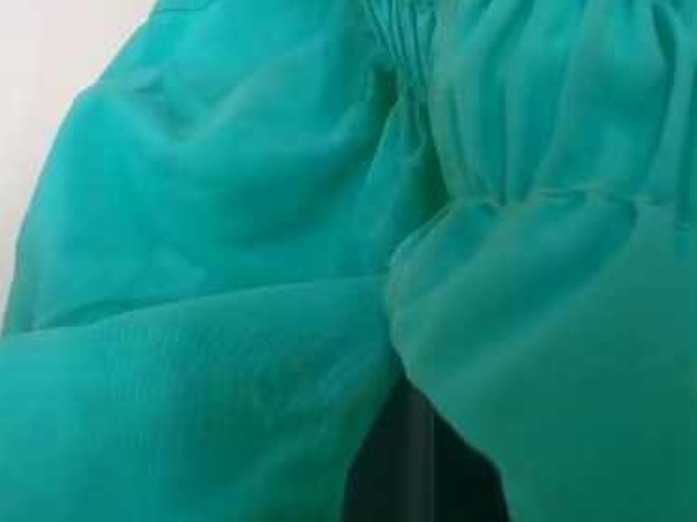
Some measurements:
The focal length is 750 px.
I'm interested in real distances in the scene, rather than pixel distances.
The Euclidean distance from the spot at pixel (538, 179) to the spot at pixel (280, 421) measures 0.046 m.
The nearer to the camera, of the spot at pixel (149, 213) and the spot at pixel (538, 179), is the spot at pixel (538, 179).
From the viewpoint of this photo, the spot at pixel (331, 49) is 0.124 m away.
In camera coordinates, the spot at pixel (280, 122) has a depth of 0.121 m.
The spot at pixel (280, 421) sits 0.094 m from the camera.
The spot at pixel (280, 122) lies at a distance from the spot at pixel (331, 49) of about 0.016 m.
